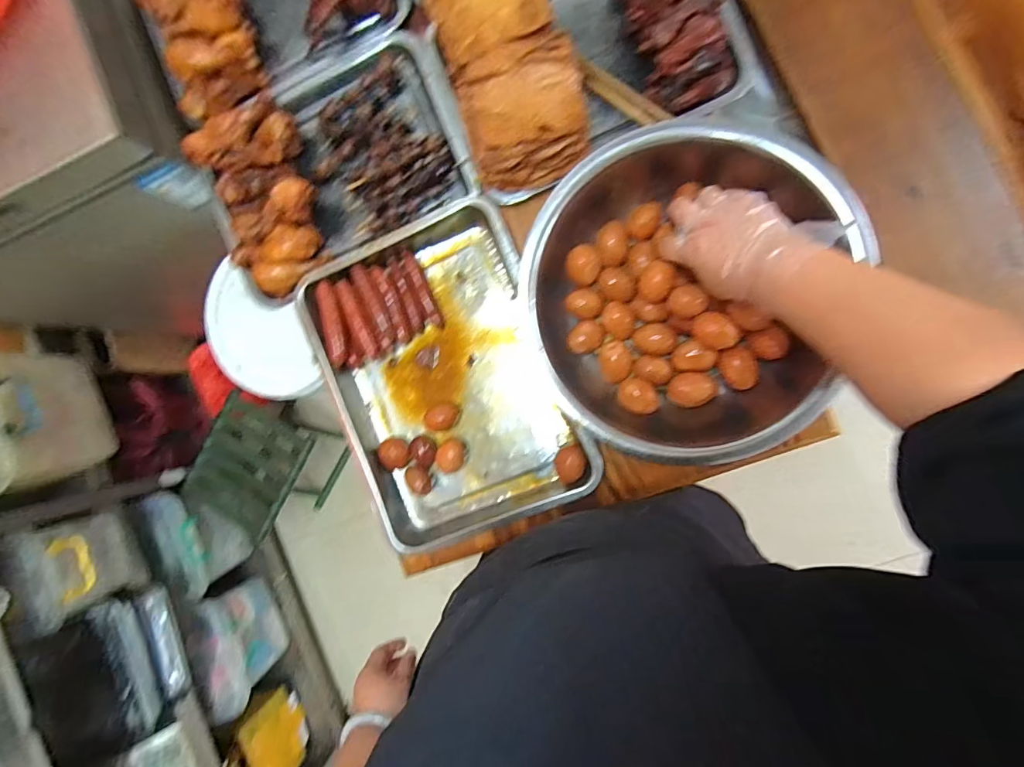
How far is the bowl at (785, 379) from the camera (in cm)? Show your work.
Endpoints: (520, 261), (881, 261)
Physical size ≈ 41.3 cm
Apparent size = 881 − 520 = 361 px
Focal length ≈ 460 px
Depth = focal length × physical size / apparent size = 460 × 41.3 / 361 = 52.6 cm
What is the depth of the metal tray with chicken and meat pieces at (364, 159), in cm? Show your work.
Endpoints: (344, 61), (406, 225)
Physical size ≈ 23.2 cm
Apparent size = √((406 − 344)² + (225 − 61)²) = 175 px
Depth = focal length × physical size / apparent size = 460 × 23.2 / 175 = 61.0 cm
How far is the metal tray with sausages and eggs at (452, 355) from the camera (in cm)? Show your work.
Endpoints: (389, 233), (510, 523)
Physical size ≈ 41.1 cm
Apparent size = √((510 − 389)² + (523 − 233)²) = 314 px
Depth = focal length × physical size / apparent size = 460 × 41.1 / 314 = 60.2 cm
